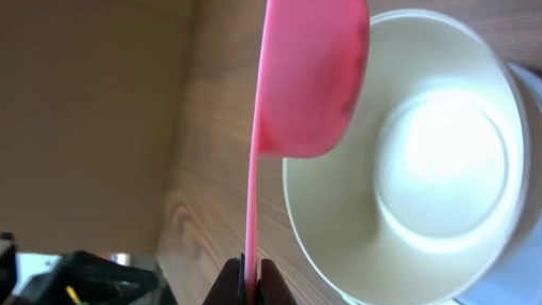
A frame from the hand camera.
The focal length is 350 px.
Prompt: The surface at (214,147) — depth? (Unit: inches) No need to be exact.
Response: about 27 inches

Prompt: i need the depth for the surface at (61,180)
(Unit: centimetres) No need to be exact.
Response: about 83 centimetres

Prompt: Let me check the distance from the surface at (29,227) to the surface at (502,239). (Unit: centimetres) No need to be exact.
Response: about 97 centimetres

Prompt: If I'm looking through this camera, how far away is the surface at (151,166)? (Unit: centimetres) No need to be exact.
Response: about 93 centimetres

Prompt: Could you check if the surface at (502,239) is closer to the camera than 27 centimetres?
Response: yep

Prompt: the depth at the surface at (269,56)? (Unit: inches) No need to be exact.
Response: about 4 inches

